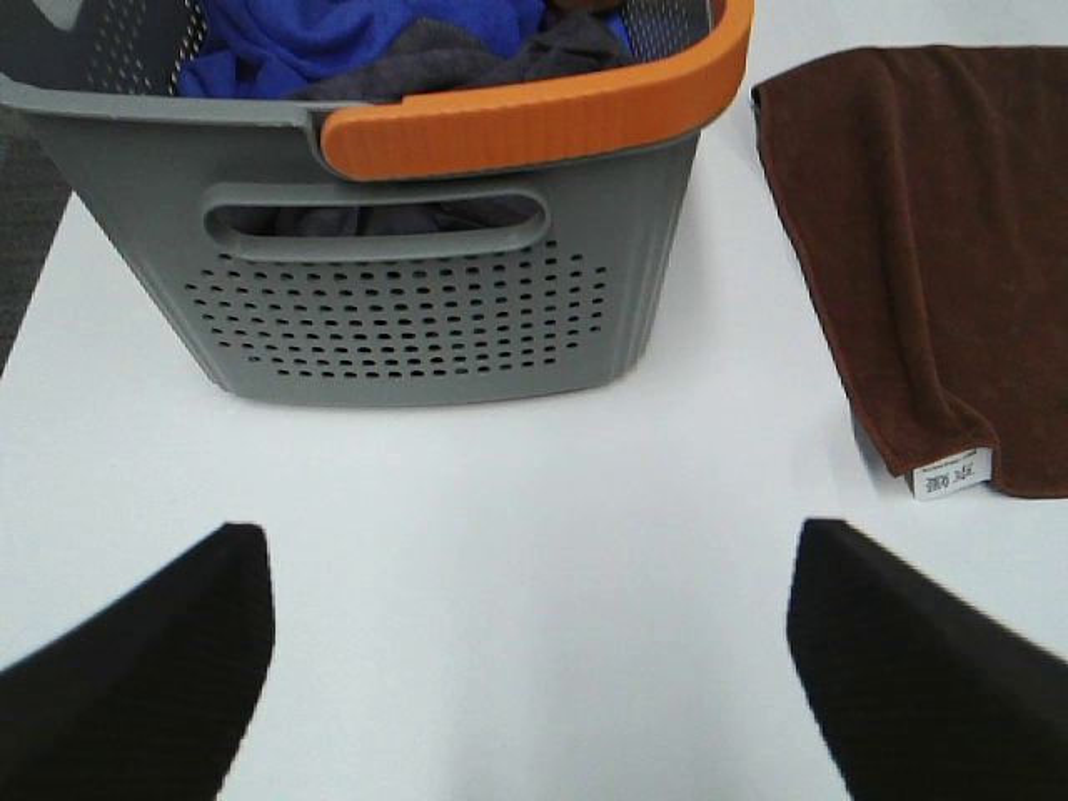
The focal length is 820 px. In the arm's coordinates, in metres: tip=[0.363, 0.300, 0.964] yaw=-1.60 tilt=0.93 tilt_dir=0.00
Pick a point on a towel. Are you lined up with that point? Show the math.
Towel: at (935, 234)
Where the gripper would land if lowered straight down: (534, 772)
Gap right in the picture: about 0.229 m
Gap up in the picture: about 0.279 m
Picture right, in the arm's axes = (cos(yaw), sin(yaw)) = (cos(-1.60), sin(-1.60)) = (-0.029, -1.000)
Picture up, in the arm's axes = (-sin(yaw), cos(yaw)) = (1.000, -0.029)
Move = gap right * picture right + gap up * picture up = 0.229 * (-0.029, -1.000) + 0.279 * (1.000, -0.029) = (0.272, -0.237) m
Goal = tip + move = (0.363, 0.300) + (0.272, -0.237) = (0.635, 0.063) m
Distance to move = sqrt(0.272^2 + (-0.237)^2) = 0.361 m
Lined up (within 0.02 m)? 0.361 >= 0.02, so no
